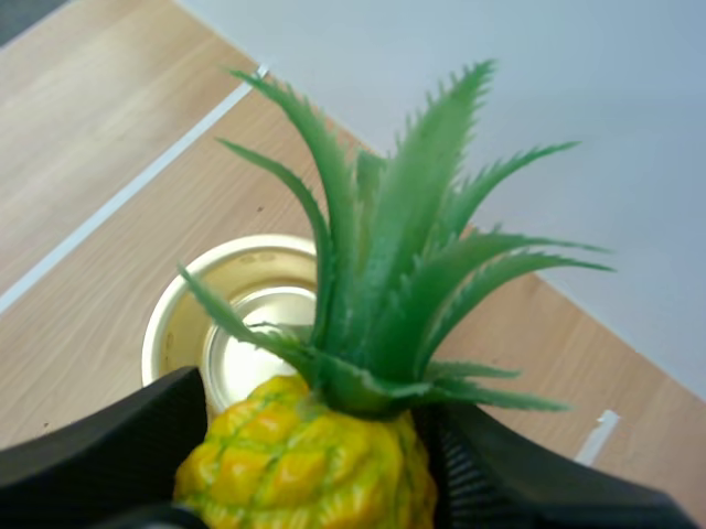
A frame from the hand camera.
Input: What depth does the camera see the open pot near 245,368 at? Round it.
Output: Around 0.28 m.
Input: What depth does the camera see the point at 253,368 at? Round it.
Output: Around 0.28 m.
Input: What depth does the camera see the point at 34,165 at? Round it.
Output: Around 0.41 m.
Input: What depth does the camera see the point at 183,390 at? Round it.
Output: Around 0.11 m.
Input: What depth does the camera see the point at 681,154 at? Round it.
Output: Around 0.21 m.
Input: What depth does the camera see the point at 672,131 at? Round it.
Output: Around 0.21 m.
